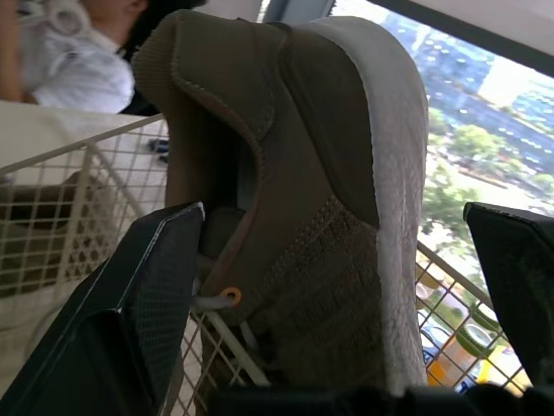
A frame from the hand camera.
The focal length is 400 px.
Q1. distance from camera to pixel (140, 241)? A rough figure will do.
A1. 3 inches.

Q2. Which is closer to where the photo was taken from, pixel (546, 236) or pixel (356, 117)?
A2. Pixel (546, 236).

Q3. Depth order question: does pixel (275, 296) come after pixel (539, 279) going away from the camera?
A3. Yes.

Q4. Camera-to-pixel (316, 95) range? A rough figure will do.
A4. 4 inches.

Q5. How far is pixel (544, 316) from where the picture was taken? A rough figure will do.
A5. 3 inches.

